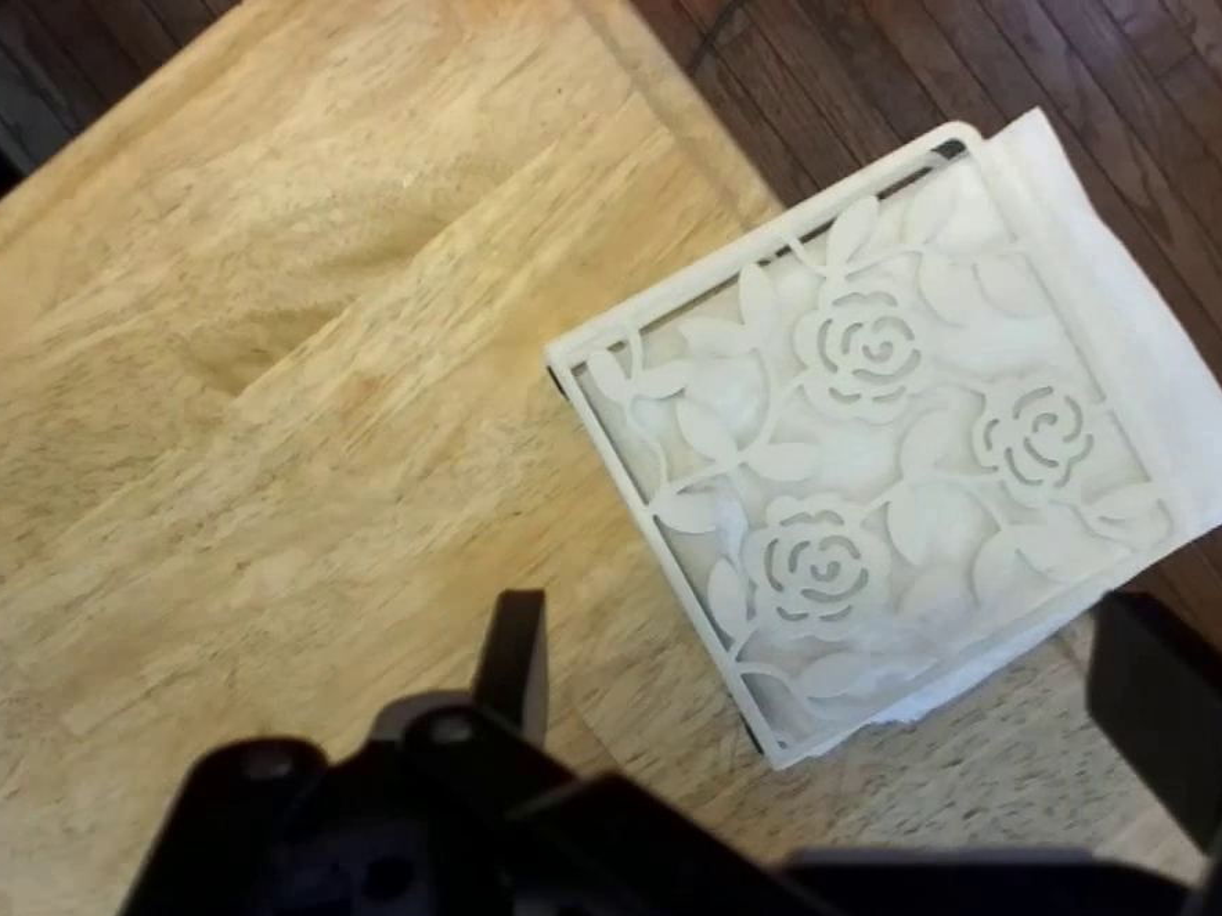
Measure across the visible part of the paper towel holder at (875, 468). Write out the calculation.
Actual size ≈ 15.6 cm
Edges: (765, 225), (1000, 645)
Apparent size = √((1000 - 765)² + (645 - 225)²) = 481 px
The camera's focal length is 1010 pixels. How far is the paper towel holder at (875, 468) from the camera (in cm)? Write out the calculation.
Depth = focal length · actual size / apparent size = 1010 · 15.6 / 481 = 32.8 cm
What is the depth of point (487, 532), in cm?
36.9
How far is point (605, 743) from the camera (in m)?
0.372
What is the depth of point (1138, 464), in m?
0.333
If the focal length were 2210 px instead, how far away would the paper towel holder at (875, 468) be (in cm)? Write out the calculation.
Depth = focal length · actual size / apparent size = 2210 · 15.6 / 481 = 71.7 cm
